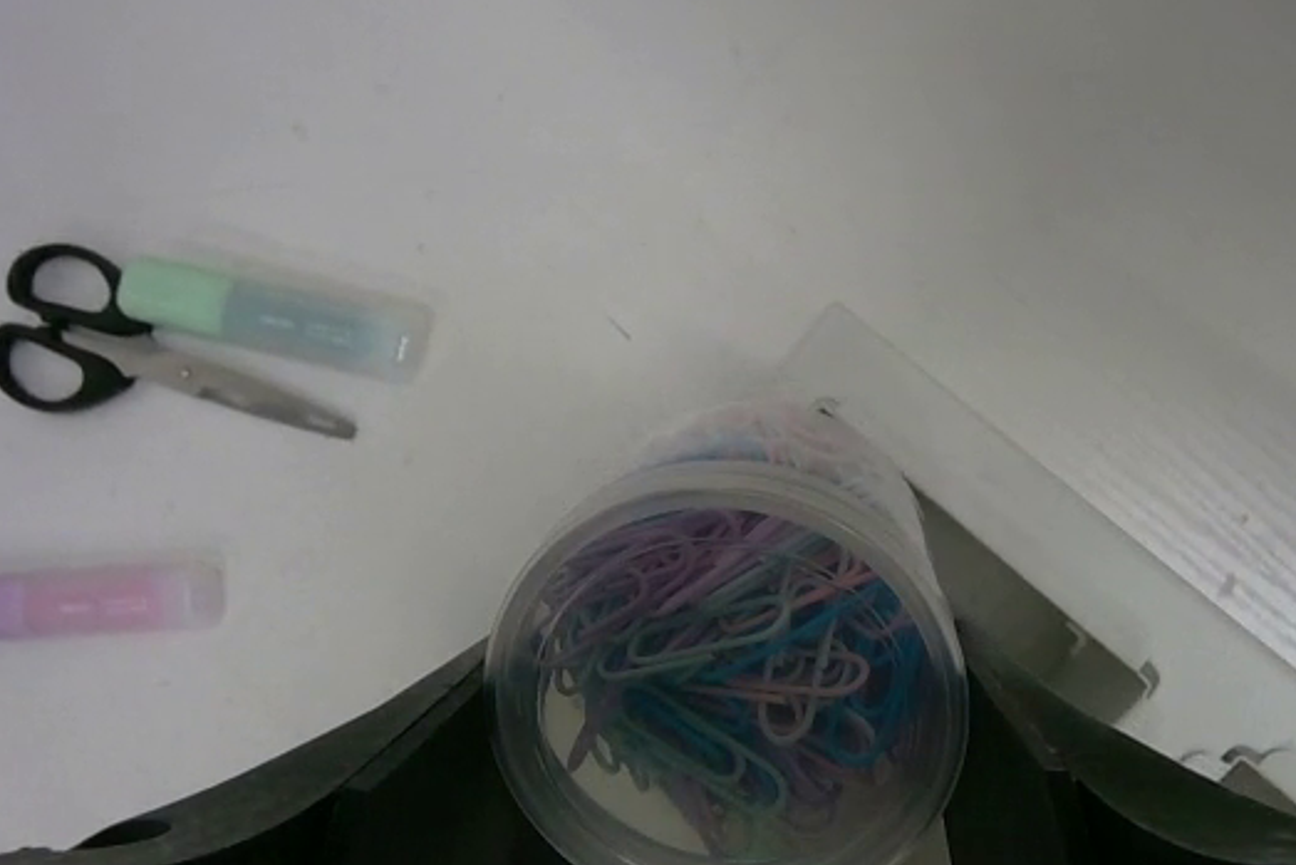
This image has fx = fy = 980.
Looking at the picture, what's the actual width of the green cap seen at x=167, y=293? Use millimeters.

roughly 22 millimeters

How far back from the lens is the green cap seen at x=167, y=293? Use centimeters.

roughly 34.4 centimeters

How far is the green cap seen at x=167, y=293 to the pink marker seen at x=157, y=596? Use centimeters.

roughly 10.8 centimeters

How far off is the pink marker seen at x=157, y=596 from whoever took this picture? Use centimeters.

roughly 34.6 centimeters

